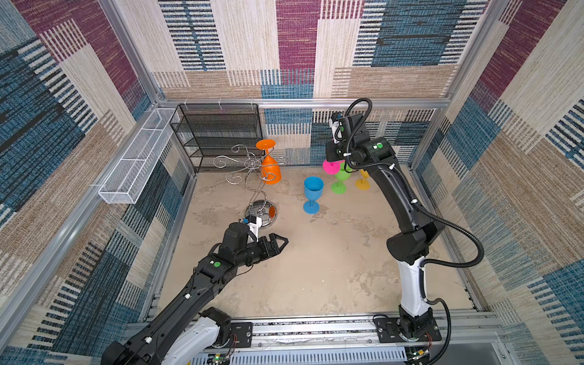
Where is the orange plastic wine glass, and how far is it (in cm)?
(271, 172), 93.6 cm
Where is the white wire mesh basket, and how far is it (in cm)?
(127, 182), 71.8 cm
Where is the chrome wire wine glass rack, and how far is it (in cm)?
(253, 166), 79.7 cm
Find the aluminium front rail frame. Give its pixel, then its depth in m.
(345, 341), 0.737 m
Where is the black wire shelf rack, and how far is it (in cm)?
(214, 137), 112.2 cm
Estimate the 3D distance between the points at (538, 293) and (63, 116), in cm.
133.4
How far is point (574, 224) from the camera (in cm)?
55.3
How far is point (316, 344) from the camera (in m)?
0.74
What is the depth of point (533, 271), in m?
0.65
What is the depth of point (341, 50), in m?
0.83
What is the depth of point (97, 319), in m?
0.66
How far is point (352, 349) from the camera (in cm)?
72.7
